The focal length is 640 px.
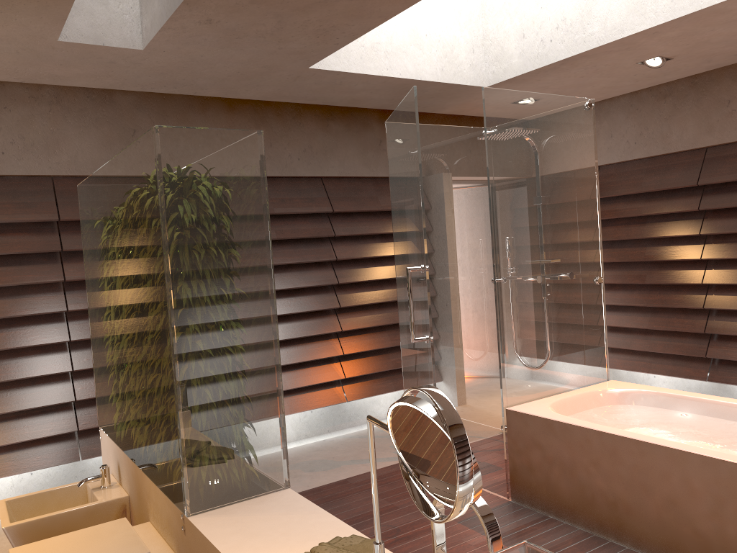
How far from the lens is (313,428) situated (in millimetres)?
5124

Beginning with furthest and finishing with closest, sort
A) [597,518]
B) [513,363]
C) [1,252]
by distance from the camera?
1. [1,252]
2. [513,363]
3. [597,518]

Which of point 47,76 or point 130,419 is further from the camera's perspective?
point 47,76

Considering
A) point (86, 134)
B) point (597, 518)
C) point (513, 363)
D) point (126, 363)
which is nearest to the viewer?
point (126, 363)

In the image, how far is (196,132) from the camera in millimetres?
1983

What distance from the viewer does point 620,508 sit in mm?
2839

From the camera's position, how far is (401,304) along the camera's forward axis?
3981 millimetres

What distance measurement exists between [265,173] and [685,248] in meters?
4.09

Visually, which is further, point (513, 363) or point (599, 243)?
point (599, 243)

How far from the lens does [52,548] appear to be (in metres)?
2.13

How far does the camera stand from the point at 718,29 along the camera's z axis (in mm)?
3615

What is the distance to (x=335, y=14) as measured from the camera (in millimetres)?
2989

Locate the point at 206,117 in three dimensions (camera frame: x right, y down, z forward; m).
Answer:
(-1.15, -1.13, 4.55)

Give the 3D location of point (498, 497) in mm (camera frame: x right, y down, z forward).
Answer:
(707, 1200, 3471)

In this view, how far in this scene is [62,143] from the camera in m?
4.04

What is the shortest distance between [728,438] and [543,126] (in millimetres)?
1840

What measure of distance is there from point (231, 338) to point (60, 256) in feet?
8.60

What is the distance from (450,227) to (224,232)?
256 cm

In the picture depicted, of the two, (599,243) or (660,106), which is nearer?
(599,243)

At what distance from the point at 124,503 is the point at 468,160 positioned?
3.04 metres

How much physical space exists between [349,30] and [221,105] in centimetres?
170

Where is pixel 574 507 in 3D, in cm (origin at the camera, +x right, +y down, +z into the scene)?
(99, 111, 306)

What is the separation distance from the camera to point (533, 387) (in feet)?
11.6
